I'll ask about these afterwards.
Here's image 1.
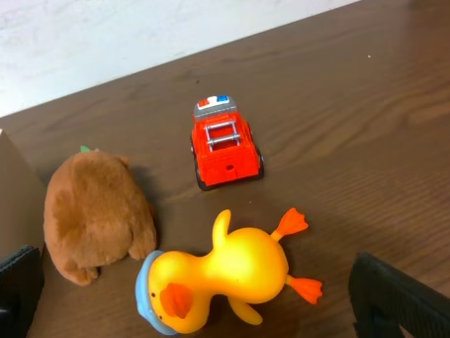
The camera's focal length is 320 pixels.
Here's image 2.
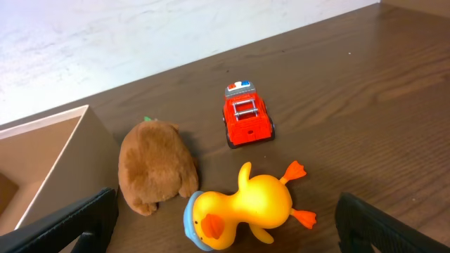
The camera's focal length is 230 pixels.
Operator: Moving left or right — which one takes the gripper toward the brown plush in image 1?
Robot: Left
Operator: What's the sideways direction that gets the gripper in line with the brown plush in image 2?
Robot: Left
